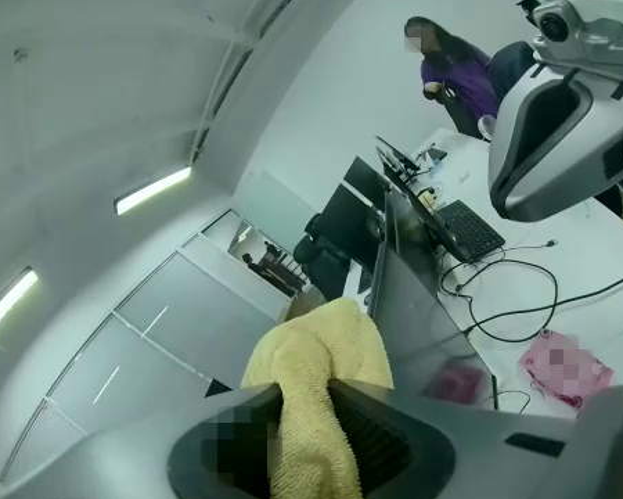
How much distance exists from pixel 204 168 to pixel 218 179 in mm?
377

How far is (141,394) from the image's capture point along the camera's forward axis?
1.40m

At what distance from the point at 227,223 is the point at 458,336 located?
371.4 cm

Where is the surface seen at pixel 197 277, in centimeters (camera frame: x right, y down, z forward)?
(-154.0, 35.2, 257.1)

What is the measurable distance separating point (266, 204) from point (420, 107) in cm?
280.4

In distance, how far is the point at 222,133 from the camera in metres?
3.33

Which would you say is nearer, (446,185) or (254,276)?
(446,185)

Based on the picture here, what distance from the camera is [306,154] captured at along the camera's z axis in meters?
3.19

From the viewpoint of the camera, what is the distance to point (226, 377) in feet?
6.60

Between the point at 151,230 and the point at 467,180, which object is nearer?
the point at 467,180

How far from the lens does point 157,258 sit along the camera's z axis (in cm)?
237.3

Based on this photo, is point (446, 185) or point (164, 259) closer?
point (446, 185)

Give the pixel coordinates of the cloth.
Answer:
[319, 445]

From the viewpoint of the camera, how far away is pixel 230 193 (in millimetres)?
3882

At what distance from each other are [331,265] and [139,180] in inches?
126.63

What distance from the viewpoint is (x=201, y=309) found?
2345 mm

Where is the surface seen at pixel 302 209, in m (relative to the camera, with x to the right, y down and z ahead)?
(-0.150, -0.680, 3.592)

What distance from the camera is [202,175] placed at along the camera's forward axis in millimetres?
3809
